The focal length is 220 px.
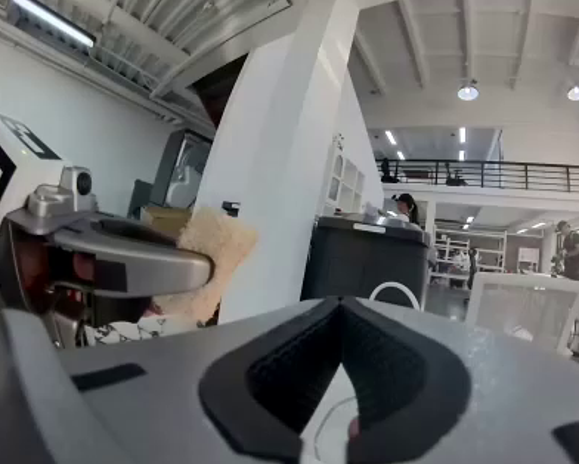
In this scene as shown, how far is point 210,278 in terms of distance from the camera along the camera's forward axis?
0.532 ft

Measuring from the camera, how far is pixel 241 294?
865 millimetres

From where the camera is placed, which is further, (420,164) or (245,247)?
(420,164)

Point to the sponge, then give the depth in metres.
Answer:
[216, 243], 0.162 metres

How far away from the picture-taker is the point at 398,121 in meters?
5.64

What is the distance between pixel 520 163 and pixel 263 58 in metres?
6.82

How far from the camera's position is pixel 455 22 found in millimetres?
2627

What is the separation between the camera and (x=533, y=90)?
293.1 cm

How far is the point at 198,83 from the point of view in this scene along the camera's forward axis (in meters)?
2.44

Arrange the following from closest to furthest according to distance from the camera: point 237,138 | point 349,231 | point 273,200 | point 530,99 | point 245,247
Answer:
point 245,247, point 273,200, point 349,231, point 237,138, point 530,99

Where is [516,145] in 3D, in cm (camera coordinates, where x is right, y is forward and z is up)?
(620.8, 379.9, 216.7)

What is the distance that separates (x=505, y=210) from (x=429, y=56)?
5034 mm

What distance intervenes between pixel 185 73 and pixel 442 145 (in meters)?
7.03

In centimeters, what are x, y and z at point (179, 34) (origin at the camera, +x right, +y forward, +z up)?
(-132.7, 179.0, 199.1)

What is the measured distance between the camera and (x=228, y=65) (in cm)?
198.1

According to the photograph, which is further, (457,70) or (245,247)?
(457,70)

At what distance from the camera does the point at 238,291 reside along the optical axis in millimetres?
875

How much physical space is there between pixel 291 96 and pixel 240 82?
44.69 inches
